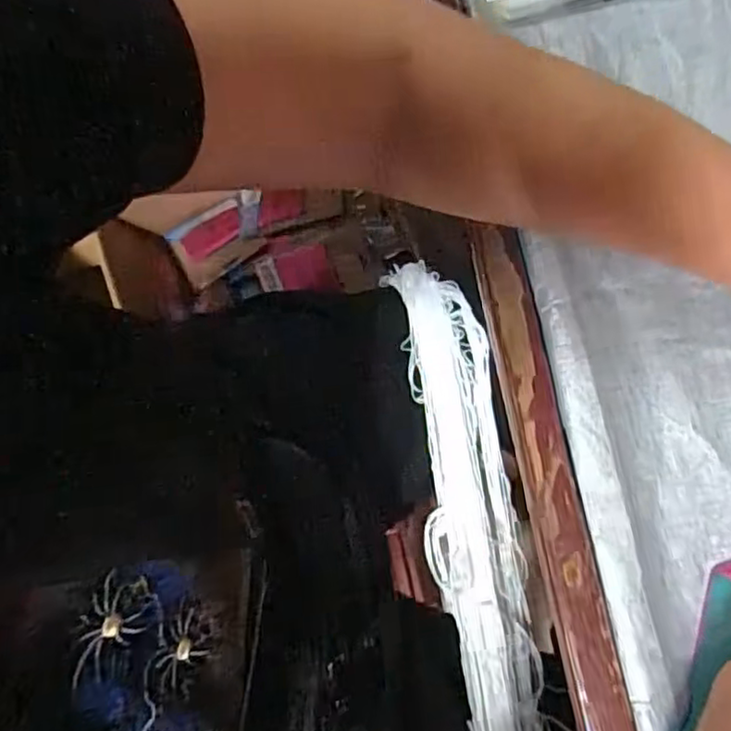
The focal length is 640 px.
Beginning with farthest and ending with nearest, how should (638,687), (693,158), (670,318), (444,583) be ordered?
(444,583), (670,318), (638,687), (693,158)

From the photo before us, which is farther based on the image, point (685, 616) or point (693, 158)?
point (685, 616)

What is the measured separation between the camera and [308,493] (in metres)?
0.529

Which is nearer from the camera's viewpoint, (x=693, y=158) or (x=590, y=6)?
(x=693, y=158)

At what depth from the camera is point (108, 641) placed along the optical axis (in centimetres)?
22.3

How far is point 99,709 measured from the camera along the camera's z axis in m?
0.222

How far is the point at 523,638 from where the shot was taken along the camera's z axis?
459 mm

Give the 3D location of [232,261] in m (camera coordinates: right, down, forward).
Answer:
(-0.174, -0.145, 0.887)

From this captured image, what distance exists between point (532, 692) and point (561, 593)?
0.213m

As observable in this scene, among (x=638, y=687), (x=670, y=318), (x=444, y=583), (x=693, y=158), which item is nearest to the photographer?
(x=693, y=158)

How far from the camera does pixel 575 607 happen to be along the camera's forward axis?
0.273 m

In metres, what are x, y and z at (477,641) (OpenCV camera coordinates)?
(0.078, 0.180, 0.443)

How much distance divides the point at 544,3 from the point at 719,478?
259mm

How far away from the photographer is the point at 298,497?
52.7cm

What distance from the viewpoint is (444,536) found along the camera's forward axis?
466 mm

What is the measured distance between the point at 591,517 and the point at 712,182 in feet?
0.490

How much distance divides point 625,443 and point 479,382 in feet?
0.663

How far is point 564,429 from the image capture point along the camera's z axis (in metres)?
0.284

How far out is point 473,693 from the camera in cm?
43.8

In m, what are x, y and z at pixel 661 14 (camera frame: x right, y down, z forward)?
(0.162, -0.192, 0.313)

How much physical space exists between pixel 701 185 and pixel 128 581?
9.63 inches

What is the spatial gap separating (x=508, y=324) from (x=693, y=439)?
9.9 cm

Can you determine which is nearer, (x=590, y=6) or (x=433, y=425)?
(x=590, y=6)
